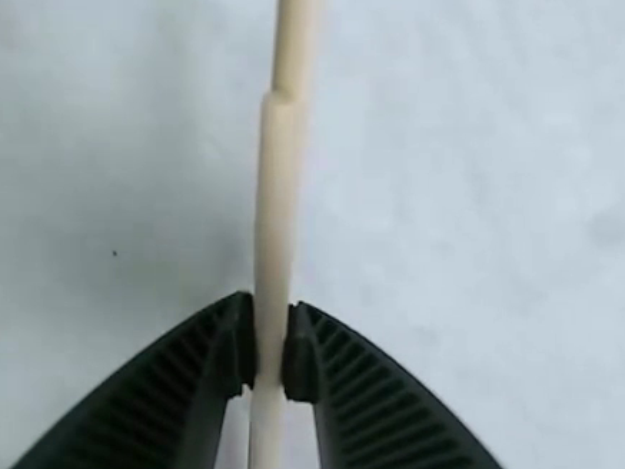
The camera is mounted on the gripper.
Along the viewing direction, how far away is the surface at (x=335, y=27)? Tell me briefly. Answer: The surface at (x=335, y=27) sits about 119 mm away.
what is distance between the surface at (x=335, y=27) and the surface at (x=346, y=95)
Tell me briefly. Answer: About 13 mm.
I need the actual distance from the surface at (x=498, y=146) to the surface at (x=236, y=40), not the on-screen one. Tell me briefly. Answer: 55 mm or so.
